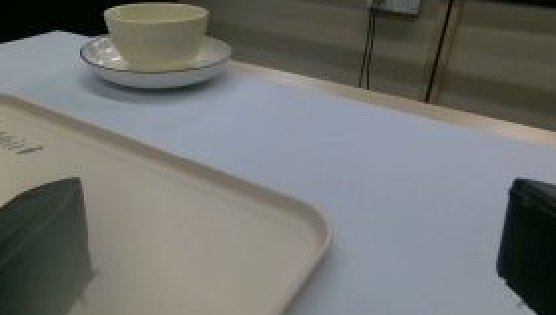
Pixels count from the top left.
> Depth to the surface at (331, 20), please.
About 60.8 inches
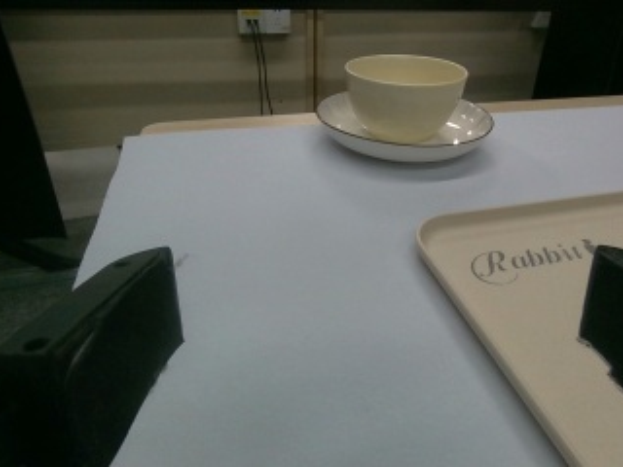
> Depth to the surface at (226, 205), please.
About 13.1 inches
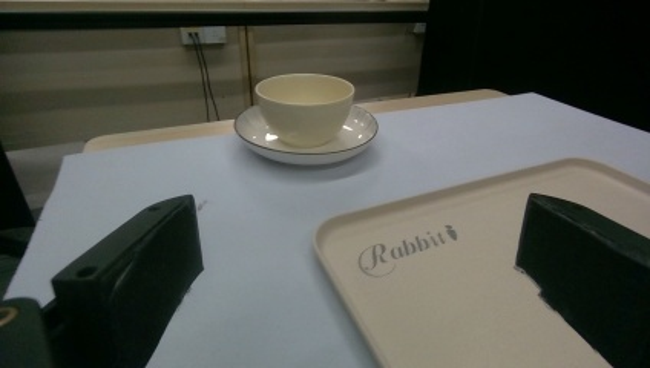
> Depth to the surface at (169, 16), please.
About 42.8 inches
